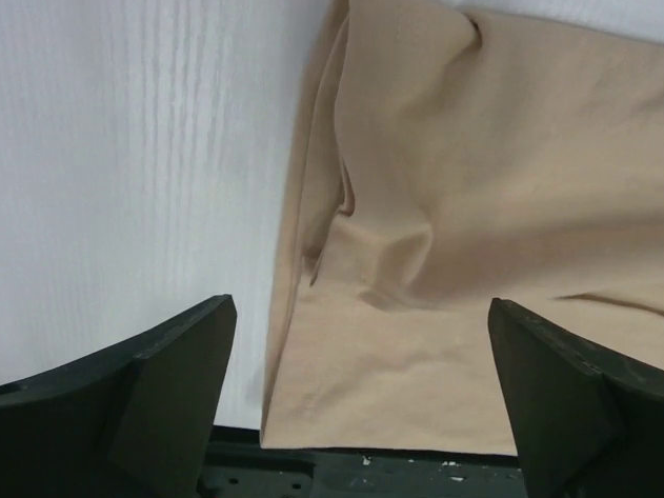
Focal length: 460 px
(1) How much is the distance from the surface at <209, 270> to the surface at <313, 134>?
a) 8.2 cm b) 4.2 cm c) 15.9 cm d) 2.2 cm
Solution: a
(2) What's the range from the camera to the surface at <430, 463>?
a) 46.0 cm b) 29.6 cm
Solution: b
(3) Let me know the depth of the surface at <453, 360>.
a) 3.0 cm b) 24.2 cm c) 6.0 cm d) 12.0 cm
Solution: b
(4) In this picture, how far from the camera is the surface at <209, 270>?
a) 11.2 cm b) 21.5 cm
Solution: b
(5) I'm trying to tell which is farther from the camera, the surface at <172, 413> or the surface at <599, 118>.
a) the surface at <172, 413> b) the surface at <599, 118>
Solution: b
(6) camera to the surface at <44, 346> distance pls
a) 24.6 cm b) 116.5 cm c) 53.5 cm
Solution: a
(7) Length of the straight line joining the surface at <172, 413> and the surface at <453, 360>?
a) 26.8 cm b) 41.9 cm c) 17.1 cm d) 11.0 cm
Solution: c
